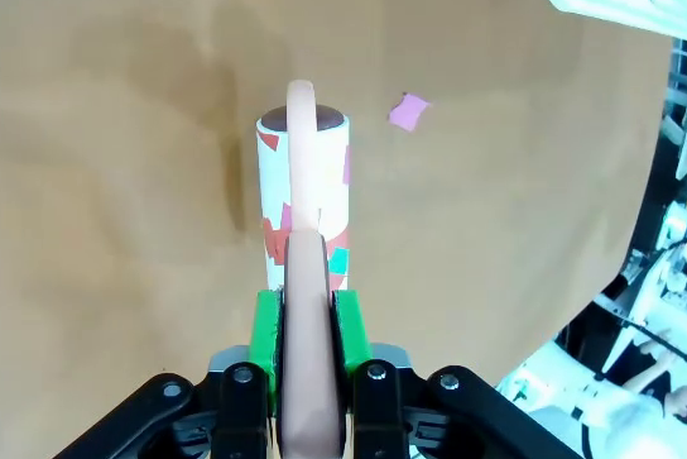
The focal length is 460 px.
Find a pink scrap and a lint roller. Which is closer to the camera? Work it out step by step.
Pink scrap: at (408, 111), depth ≈ 32.4 cm
Lint roller: at (304, 182), depth ≈ 16.8 cm
Depths: 16.8 < 32.4
Closer to the camera: lint roller
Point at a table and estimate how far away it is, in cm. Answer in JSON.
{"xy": [91, 201], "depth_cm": 22.5}
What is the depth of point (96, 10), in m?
0.19
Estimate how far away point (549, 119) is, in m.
0.44
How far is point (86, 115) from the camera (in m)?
0.21
